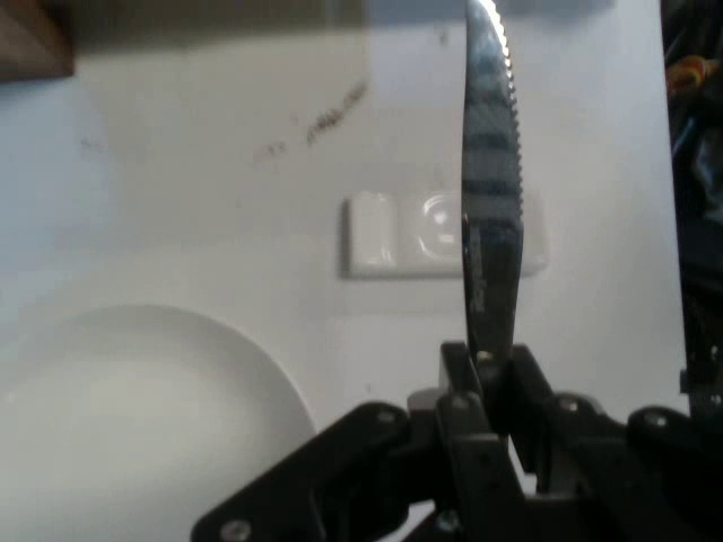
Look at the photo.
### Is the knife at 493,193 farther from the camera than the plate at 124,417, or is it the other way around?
That's the plate.

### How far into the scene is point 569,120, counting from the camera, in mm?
Roughly 380 millimeters from the viewpoint.

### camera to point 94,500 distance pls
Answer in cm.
Looks like 33.4 centimeters.

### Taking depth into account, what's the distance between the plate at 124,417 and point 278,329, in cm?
approx 8.6 centimeters

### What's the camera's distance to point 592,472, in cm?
Roughly 10.7 centimeters from the viewpoint.

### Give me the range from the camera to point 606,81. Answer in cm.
38.5 centimeters or so.

